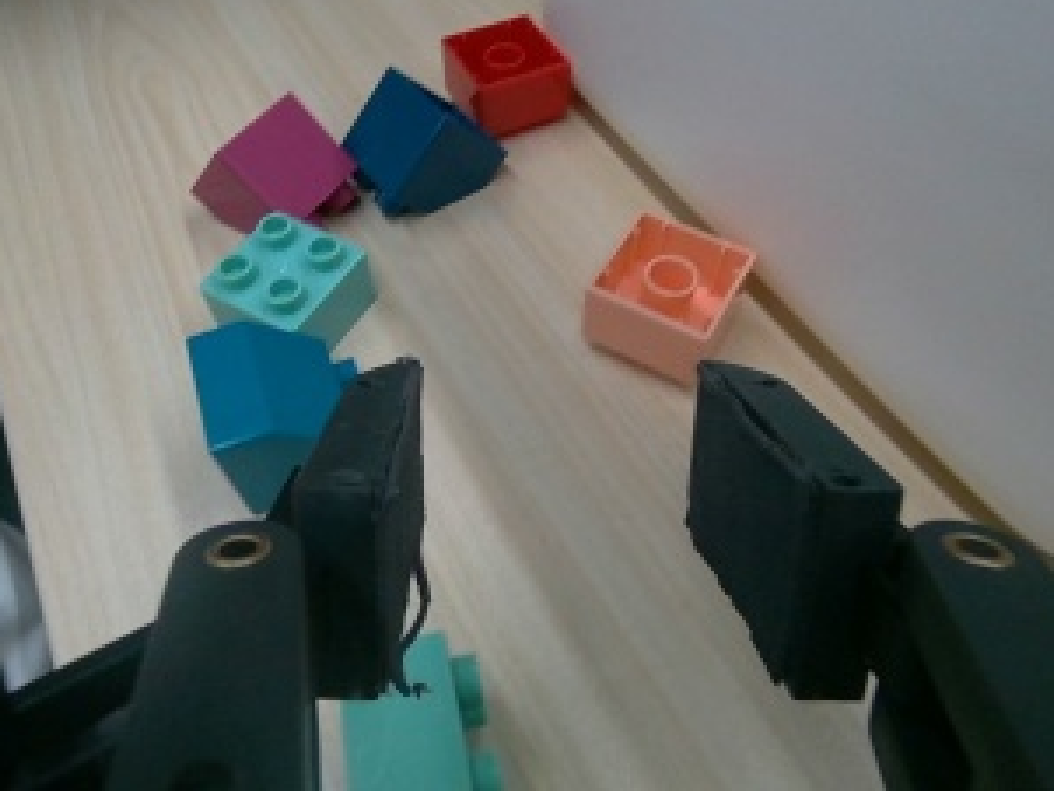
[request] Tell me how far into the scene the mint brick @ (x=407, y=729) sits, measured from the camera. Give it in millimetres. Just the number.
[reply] 120
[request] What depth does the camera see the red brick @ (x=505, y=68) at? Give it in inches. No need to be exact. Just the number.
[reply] 9
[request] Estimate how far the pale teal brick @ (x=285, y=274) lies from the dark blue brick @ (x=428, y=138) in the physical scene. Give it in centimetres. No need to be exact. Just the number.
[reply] 6
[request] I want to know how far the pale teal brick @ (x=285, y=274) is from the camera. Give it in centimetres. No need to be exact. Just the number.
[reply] 19
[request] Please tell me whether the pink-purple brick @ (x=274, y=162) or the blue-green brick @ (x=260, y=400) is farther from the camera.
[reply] pink-purple brick
